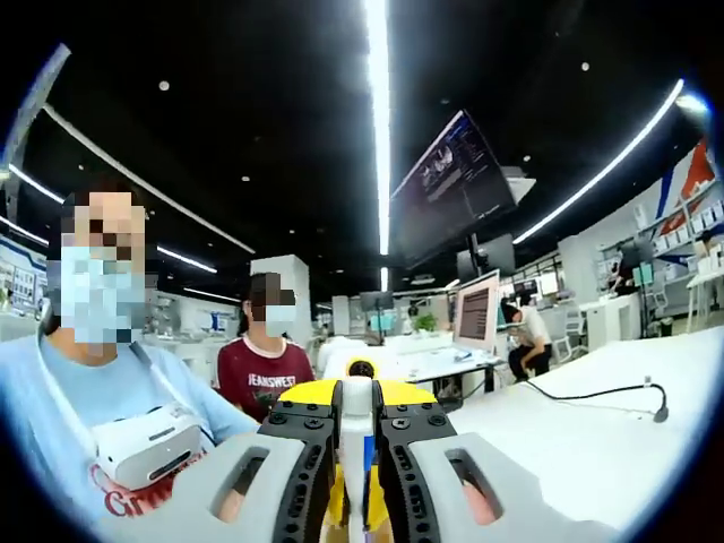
**depth from camera for the point at <370, 427>
Report lengths in m. Answer in JSON.**
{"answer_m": 0.09}

**Please give distance of the point at <266, 367> from the point at <370, 427>. Report lengths in m. Answer in JSON.**
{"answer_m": 0.66}

**If you stretched a string from the point at <386, 84> straight to the point at <348, 212>, how long would it be in m? Answer in JSON.**
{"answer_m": 2.40}

**Can you see whether the point at <386, 84> or the point at <371, 201> is farther from the camera? Answer in JSON.**
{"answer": "point at <371, 201>"}

**Is the point at <290, 160> more than 3 meters from where the picture was taken? Answer in JSON.**
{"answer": false}

**Pick the farther one: the point at <348, 212> or the point at <266, 367>. Answer in JSON.**
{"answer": "point at <348, 212>"}

**How long would a straight line from the point at <290, 160> to the point at <371, 201> be in m? Answer in JSON.**
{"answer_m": 1.40}

